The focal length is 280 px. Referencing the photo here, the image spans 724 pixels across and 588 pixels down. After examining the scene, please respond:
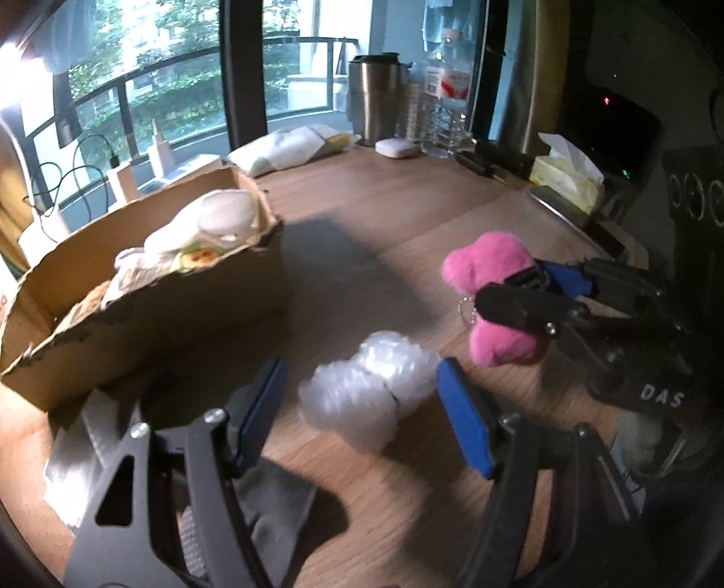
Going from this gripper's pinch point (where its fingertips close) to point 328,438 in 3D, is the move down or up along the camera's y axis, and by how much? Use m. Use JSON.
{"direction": "down", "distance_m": 0.042}

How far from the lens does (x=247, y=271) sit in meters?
0.143

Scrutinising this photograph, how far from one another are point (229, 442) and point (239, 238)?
129 millimetres

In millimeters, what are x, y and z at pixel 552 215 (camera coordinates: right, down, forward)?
(263, -103, 300)

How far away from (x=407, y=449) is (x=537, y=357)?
3.26 inches

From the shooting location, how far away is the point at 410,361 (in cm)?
11.1

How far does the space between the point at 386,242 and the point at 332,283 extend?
0.068 m

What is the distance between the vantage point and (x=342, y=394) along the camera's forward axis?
0.107 meters

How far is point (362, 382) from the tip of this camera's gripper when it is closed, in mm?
23

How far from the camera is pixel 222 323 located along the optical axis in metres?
0.161

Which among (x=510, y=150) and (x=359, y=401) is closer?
(x=359, y=401)

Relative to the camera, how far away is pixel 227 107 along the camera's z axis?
413mm

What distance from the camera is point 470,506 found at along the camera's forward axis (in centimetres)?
10.3

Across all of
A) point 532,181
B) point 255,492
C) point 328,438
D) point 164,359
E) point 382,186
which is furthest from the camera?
point 532,181

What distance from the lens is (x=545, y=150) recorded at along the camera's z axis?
0.613 m

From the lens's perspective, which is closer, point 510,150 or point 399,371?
point 399,371

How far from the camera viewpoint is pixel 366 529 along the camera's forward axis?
97mm

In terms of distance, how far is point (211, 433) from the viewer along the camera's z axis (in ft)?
0.209

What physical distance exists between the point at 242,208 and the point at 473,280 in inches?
5.65

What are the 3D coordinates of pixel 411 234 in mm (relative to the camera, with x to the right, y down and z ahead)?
(49, -53, 254)

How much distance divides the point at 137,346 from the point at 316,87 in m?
2.343

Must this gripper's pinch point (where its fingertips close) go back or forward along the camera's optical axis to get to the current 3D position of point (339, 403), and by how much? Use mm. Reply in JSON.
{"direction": "back", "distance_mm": 26}

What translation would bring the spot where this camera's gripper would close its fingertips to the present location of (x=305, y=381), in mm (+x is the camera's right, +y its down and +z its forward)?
(-31, 18, 23)

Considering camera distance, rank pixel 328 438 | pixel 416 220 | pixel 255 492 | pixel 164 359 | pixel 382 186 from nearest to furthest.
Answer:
pixel 255 492, pixel 328 438, pixel 164 359, pixel 416 220, pixel 382 186

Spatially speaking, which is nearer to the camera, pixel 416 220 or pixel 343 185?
pixel 416 220

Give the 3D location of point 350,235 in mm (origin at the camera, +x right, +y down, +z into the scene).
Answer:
(-9, -51, 251)

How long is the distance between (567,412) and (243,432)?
0.623 feet
